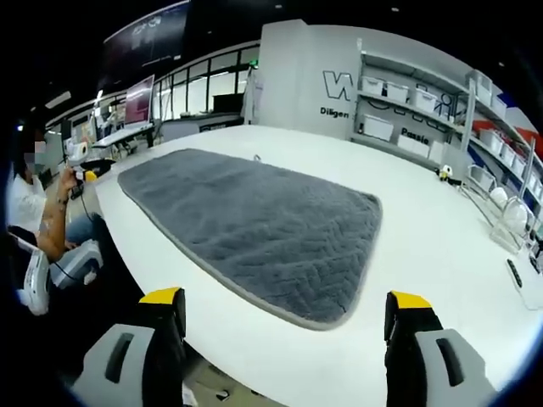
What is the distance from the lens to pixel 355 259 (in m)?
0.219

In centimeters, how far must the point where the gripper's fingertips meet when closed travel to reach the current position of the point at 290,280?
6.4

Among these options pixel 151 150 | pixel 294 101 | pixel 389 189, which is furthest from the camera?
pixel 294 101

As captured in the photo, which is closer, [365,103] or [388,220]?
[388,220]

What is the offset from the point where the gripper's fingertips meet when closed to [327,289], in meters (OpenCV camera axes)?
(0.039, 0.032, 0.054)

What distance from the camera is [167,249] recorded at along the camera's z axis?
0.208m

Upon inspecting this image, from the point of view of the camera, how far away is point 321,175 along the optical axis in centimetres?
47.1

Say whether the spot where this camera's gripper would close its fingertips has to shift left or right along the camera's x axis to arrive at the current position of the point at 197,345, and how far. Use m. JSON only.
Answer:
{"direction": "left", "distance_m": 0.088}

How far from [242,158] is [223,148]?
17.4cm

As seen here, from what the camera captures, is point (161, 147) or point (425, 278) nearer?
point (425, 278)

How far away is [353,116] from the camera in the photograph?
7.290 ft

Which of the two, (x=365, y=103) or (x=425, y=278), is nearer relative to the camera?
(x=425, y=278)

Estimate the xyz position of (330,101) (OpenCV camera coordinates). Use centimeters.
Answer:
(74.7, -170.1, 233.8)

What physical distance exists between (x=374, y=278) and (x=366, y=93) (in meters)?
2.250

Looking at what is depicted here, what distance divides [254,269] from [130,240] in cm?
21.0

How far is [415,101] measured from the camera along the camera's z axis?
52.66 inches

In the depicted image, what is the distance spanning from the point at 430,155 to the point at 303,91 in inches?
82.88

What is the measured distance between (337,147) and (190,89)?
5.363 meters

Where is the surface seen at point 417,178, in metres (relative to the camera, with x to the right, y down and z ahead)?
(0.579, -0.140, 0.605)

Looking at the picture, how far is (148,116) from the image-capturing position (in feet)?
1.801

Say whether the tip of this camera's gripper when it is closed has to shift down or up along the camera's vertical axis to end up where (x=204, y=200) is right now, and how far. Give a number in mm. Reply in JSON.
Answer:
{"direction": "up", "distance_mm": 75}

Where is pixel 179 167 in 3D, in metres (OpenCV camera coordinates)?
(-0.294, -0.125, 0.445)

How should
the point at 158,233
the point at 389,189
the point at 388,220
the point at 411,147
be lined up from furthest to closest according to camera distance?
the point at 411,147, the point at 389,189, the point at 388,220, the point at 158,233

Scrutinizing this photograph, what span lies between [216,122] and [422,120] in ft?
10.169

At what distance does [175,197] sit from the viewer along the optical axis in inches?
12.06

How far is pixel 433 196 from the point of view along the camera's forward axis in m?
0.465

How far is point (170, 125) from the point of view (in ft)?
7.328
